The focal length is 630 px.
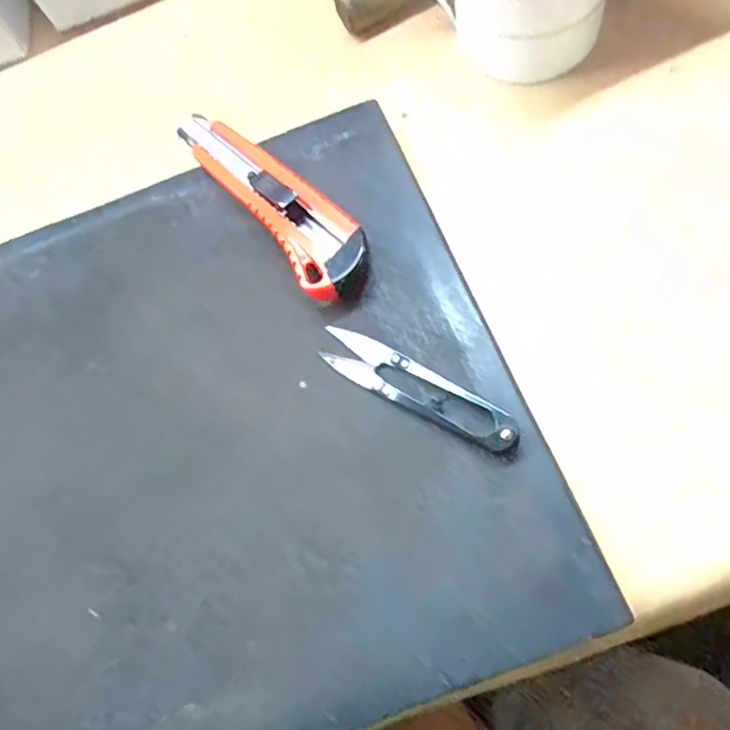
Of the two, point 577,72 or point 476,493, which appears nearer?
point 476,493

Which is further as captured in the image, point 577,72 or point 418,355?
point 577,72

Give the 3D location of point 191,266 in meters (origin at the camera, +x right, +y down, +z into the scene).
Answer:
(-0.100, -0.056, 0.363)

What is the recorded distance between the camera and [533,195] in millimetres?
356

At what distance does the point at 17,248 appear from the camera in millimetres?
352

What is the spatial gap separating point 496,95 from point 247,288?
189 millimetres

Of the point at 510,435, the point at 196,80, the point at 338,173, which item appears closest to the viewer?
the point at 510,435

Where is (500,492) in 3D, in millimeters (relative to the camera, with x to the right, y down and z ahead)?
(56, 52, 260)

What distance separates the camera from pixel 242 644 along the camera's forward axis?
261mm

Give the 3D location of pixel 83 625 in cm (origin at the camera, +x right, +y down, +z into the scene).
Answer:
(-12.1, 11.2, 27.2)

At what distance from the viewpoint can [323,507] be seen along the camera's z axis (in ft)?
0.901

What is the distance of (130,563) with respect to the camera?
0.283m

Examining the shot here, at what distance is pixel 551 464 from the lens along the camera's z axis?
26.0 cm

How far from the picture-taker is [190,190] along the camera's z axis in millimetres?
349

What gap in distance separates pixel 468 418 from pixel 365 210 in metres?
0.129

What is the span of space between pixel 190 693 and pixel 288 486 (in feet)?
0.296

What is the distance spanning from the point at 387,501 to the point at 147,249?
197mm

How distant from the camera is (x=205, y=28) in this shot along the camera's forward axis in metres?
0.430

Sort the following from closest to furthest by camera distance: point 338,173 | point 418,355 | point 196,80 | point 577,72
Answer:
point 418,355 → point 338,173 → point 577,72 → point 196,80

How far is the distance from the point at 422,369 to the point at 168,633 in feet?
0.513

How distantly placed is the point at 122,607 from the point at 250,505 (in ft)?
0.226

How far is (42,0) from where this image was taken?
44.8 cm

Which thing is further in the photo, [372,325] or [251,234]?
[251,234]
